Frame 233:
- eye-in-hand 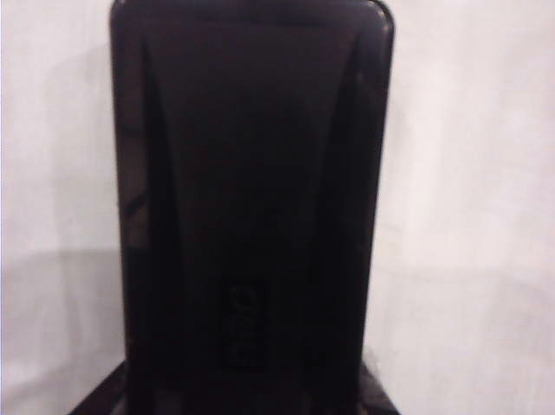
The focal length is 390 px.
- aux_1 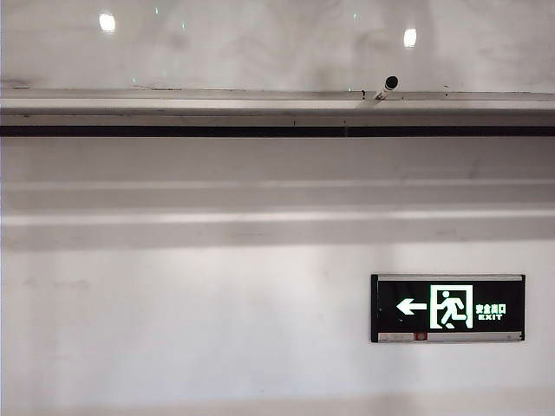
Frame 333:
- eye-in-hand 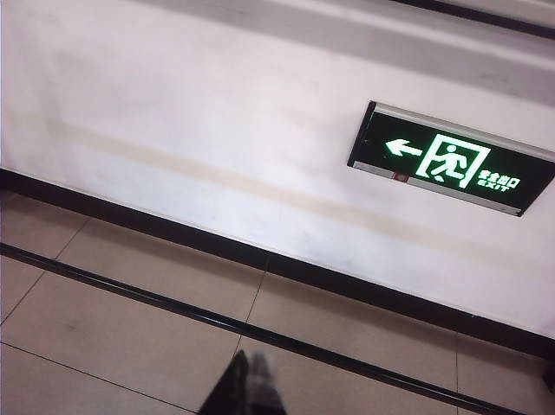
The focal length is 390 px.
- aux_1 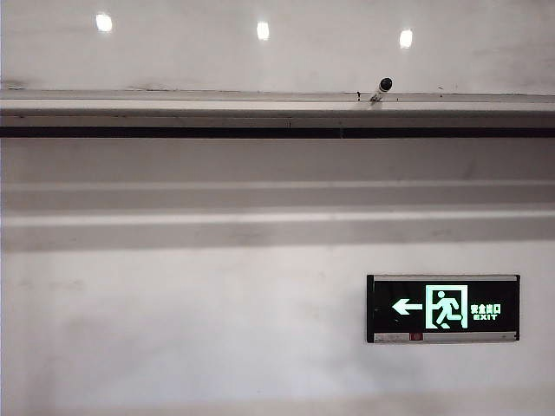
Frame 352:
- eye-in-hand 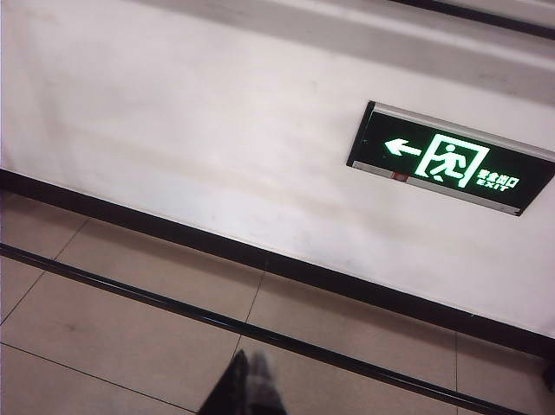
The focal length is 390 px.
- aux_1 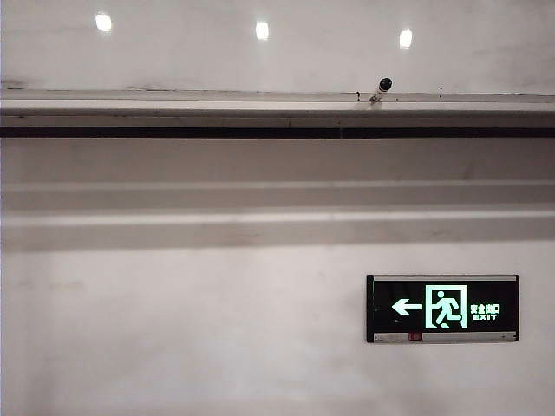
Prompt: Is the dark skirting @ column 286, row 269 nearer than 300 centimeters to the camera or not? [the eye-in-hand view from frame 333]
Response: Yes

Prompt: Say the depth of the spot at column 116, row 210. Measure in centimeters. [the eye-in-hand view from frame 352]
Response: About 124.6 centimeters from the camera.

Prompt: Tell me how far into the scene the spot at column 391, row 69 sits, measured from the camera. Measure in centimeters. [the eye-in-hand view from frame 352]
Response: Close to 69.7 centimeters.

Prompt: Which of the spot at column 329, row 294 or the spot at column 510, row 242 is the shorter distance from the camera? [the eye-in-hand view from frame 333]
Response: The spot at column 510, row 242 is the nearer one.

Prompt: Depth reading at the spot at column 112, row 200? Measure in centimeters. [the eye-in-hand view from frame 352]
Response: It's roughly 121.3 centimeters from the lens.

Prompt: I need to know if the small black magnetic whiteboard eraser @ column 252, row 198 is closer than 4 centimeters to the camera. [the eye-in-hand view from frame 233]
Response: No

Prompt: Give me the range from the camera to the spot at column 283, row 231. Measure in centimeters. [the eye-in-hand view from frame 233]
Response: I'd estimate 8.3 centimeters.

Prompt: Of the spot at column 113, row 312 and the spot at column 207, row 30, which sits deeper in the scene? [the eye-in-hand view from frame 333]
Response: That's the spot at column 113, row 312.

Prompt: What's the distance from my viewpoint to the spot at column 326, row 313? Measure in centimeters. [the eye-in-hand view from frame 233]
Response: 8.8 centimeters or so.

